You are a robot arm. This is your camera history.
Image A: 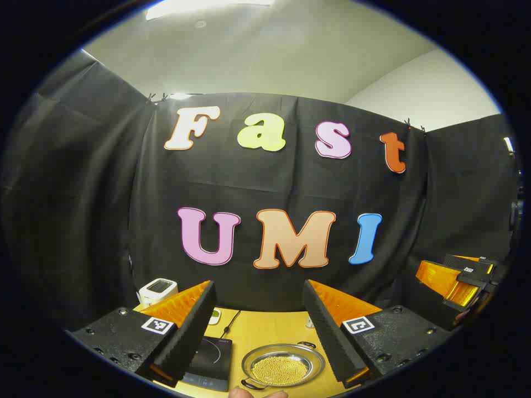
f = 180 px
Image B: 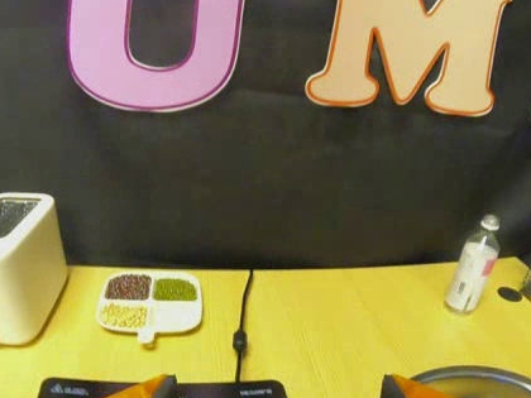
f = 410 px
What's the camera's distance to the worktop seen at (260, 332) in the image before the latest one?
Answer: Around 55.6 cm.
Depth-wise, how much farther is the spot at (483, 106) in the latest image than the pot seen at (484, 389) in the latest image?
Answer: Around 23.1 cm.
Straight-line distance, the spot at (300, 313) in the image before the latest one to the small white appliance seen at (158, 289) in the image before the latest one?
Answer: Around 71.4 cm.
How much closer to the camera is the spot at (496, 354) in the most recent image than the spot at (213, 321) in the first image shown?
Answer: 8.9 cm.
